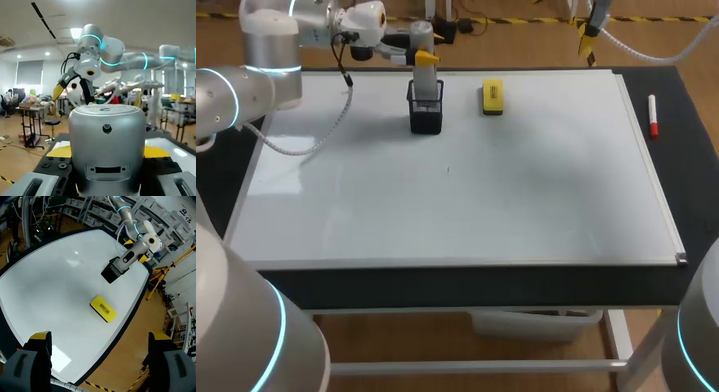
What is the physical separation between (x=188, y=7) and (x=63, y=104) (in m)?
5.042

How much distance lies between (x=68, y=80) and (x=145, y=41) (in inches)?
145.19

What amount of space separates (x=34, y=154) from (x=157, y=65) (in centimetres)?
210.0

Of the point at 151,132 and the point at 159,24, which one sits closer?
the point at 151,132

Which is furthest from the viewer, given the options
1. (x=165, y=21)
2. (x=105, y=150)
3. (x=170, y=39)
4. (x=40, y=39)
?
(x=40, y=39)

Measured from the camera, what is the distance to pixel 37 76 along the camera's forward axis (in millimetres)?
4654

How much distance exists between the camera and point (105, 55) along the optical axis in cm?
50.7

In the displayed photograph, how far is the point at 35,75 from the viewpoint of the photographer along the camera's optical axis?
4641 mm

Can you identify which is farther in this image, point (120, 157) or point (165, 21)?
point (165, 21)

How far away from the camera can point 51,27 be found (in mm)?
2517

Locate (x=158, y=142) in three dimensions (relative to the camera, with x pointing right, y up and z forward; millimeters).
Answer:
(318, -243, 555)

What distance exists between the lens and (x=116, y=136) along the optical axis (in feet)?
0.213

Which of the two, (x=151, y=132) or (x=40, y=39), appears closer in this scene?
(x=151, y=132)

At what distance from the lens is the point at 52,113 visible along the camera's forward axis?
3774 millimetres

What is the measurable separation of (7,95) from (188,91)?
791.5cm

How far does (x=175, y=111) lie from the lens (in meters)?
1.859

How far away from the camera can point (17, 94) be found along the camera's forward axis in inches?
174.63

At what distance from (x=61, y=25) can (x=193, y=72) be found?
18.051 ft

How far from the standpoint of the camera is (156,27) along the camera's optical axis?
7.642 feet

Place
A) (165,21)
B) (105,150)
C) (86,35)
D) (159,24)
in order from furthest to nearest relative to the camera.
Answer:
(159,24) → (165,21) → (86,35) → (105,150)

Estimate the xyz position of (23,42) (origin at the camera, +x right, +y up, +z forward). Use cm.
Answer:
(-256.3, 180.6, 316.1)

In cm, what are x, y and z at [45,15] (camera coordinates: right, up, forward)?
(-120.0, 174.6, 195.6)

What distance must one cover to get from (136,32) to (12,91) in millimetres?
5384
